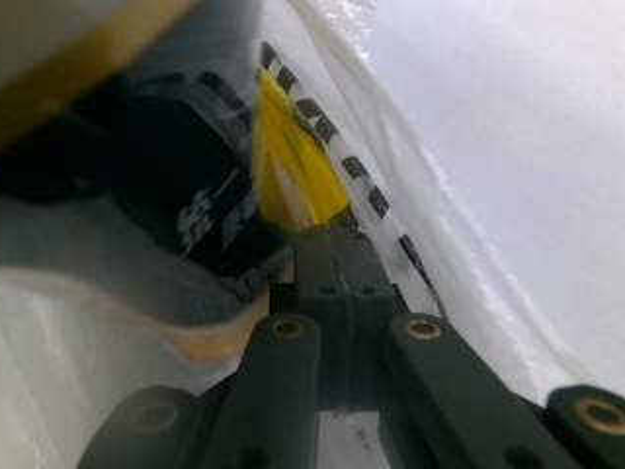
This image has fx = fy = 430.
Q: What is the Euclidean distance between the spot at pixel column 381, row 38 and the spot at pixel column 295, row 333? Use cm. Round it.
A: around 14 centimetres
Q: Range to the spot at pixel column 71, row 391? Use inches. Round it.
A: around 4 inches
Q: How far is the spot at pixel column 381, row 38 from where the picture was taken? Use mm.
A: around 170 millimetres
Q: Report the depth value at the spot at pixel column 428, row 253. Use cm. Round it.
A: around 13 centimetres
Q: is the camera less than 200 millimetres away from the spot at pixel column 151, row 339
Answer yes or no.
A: yes
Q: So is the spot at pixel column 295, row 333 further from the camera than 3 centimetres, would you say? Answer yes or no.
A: yes
